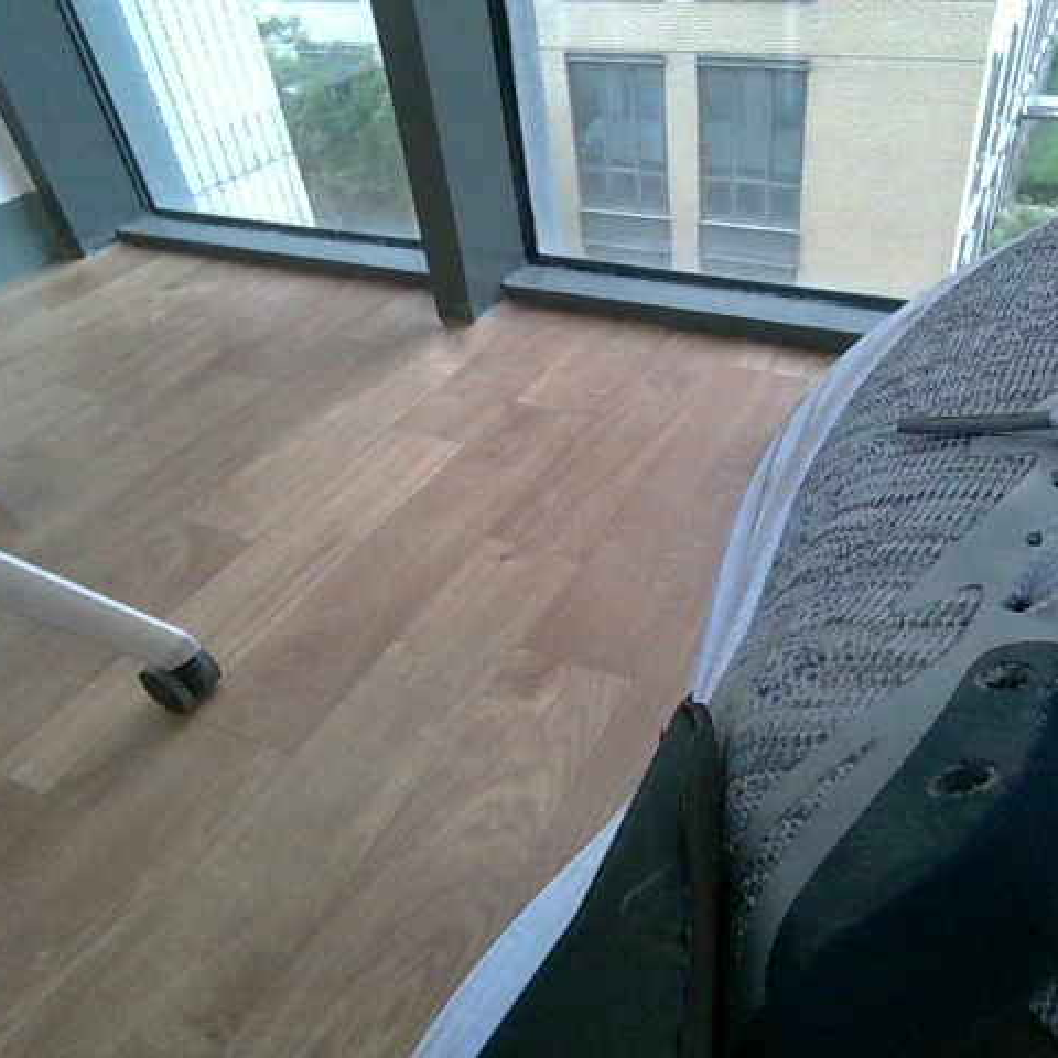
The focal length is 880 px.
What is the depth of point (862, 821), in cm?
6.7
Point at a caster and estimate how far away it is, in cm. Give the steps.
Position in the image: (179, 688)
Edge pixels: (157, 702), (205, 653)
Apparent span = √((205 − 157)² + (702 − 653)²) = 69 px
Physical span ≈ 5.8 cm
Distance from the camera = focal length × physical span / apparent span = 880 × 5.8 / 69 = 74.0 cm
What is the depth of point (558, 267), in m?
1.475
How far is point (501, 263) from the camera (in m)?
1.412
